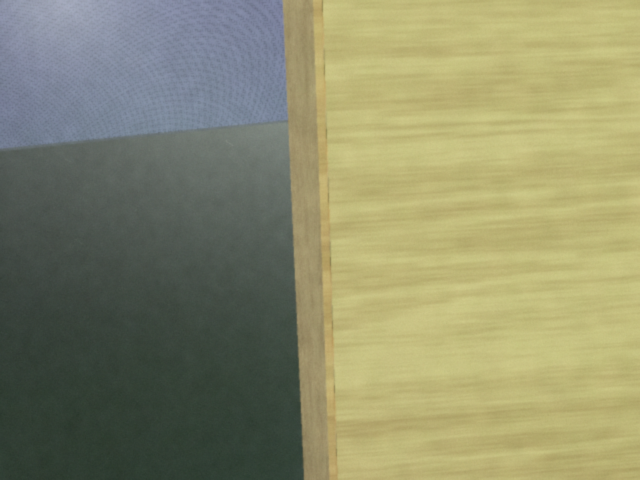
Q: Figure out whether point [553, 424] or point [134, 311] is nearer the camera.
A: Point [553, 424].
Q: Compute the depth of point [211, 270] in camera coordinates.
A: 1061 mm.
Q: Point [327, 276] — depth?
A: 386 mm.
Q: Tell me the distance between the camera and point [555, 359].
A: 407 mm.
Q: camera distance: point [282, 262] less than point [530, 424]? Return a boolean.
A: False
Q: Please compute the straight-line distance between point [530, 424] and point [327, 276].
A: 134 mm.
